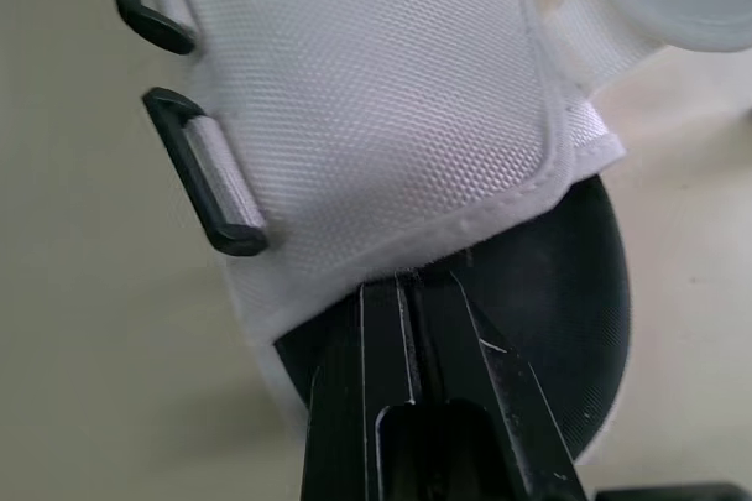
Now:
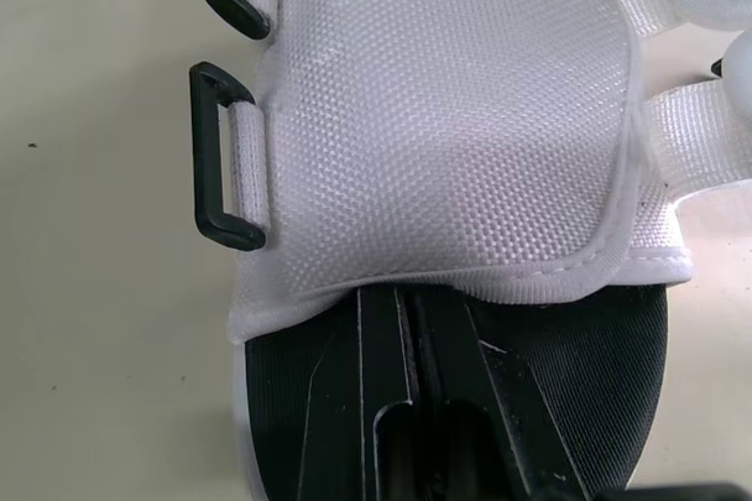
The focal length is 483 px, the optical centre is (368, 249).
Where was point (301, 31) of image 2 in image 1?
moved
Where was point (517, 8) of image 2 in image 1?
out of view
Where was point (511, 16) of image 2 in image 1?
out of view
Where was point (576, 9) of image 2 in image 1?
out of view
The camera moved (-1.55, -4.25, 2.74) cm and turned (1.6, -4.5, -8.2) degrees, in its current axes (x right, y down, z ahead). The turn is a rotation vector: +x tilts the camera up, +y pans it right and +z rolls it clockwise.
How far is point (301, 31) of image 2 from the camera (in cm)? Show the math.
In image 1: it moved, so can't triangulate
Depth ≈ 9.5 cm
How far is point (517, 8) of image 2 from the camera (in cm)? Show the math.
In image 1: out of view, so can't triangulate
Depth ≈ 9.8 cm
